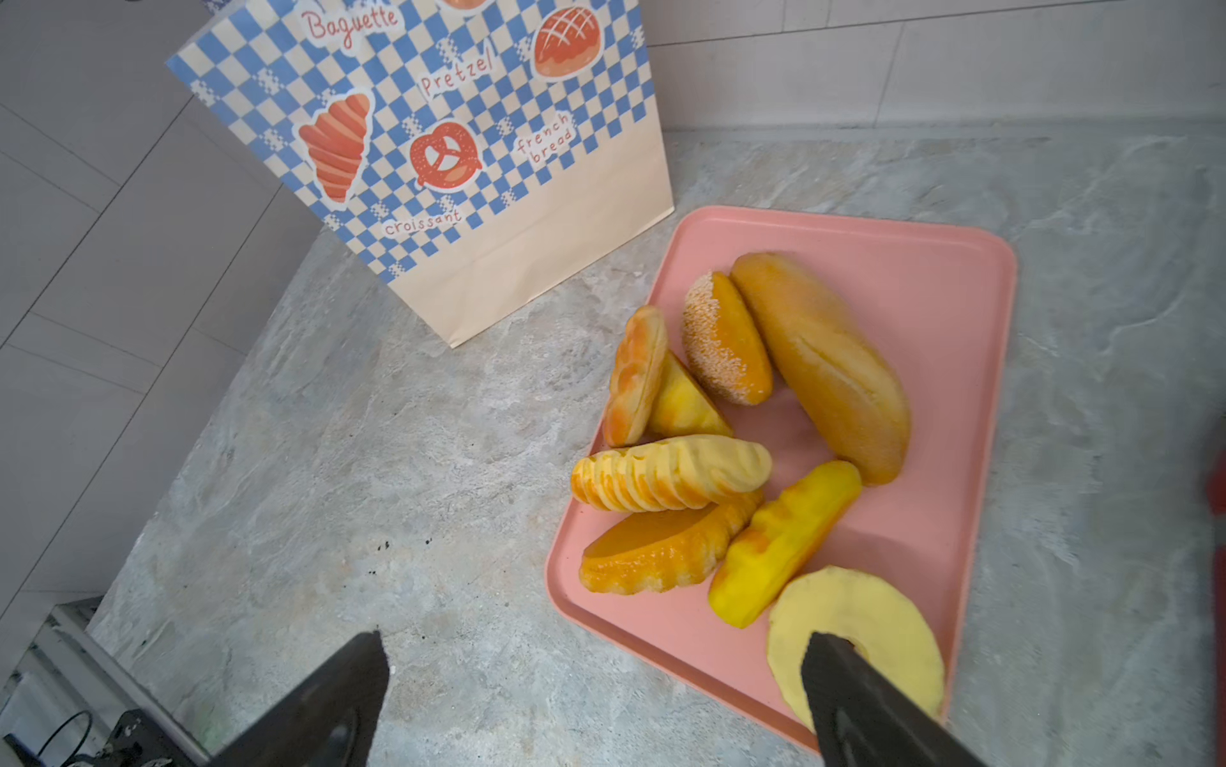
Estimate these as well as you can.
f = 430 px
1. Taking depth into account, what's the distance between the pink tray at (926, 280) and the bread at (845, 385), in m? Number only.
0.141
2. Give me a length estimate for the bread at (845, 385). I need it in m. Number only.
0.181
